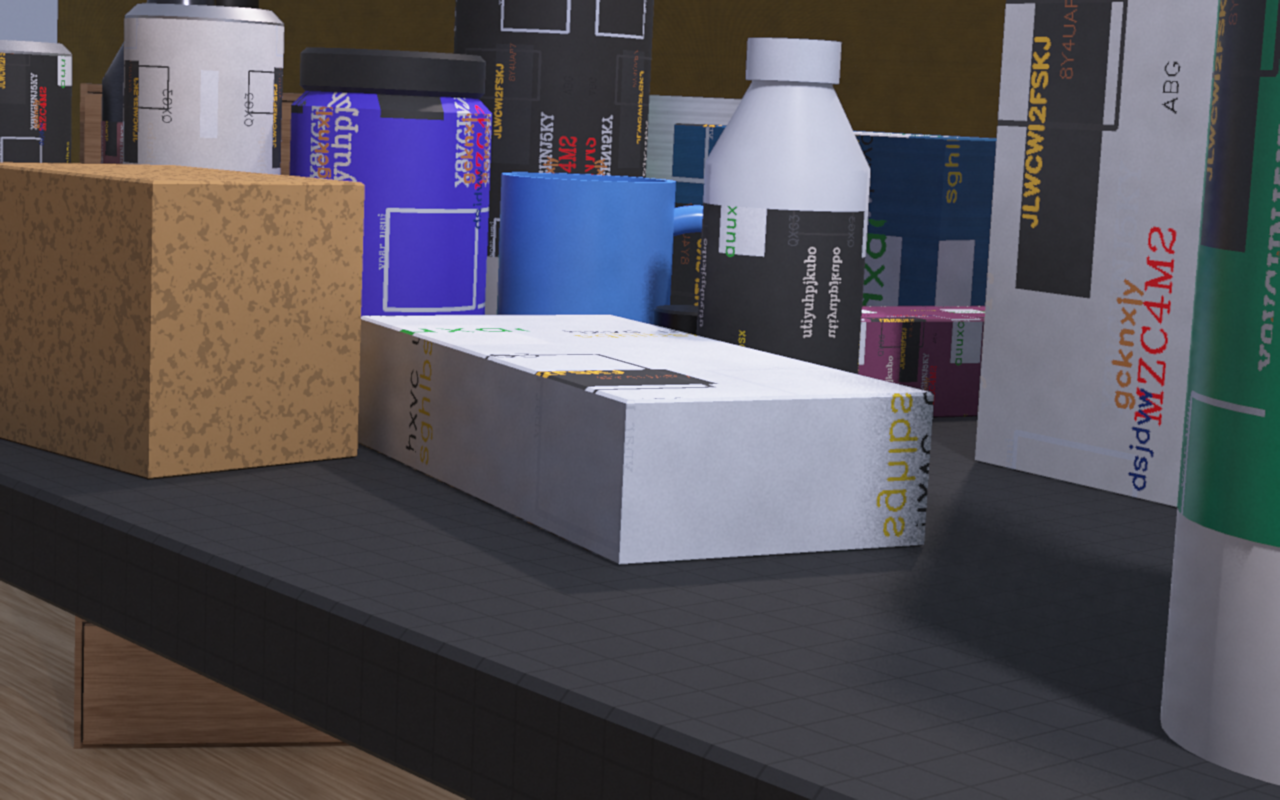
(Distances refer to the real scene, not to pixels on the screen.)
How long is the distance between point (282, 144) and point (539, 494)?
5.897 ft

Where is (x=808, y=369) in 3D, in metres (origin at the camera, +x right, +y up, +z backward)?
(0.045, 0.008, -0.575)

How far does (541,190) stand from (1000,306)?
0.612ft

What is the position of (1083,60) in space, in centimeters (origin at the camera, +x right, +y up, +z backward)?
(13.2, 10.1, -63.8)

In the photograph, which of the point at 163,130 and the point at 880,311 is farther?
the point at 880,311

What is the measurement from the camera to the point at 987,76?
4.381 meters

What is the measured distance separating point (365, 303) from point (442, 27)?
4.546m

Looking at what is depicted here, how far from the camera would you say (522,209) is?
0.780 meters

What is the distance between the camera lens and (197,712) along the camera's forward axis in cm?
242.9

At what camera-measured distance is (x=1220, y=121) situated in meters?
0.369

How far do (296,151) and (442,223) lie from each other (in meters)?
0.058

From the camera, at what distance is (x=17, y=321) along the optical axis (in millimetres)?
630

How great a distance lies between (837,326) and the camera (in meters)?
0.678

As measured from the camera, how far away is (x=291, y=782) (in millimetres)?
2339

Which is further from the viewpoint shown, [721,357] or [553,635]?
[721,357]

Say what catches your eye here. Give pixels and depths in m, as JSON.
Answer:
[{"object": "box", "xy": [179, 316], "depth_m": 0.587}]

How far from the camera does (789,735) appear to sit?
37.5 centimetres

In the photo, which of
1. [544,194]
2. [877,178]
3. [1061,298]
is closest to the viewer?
[1061,298]
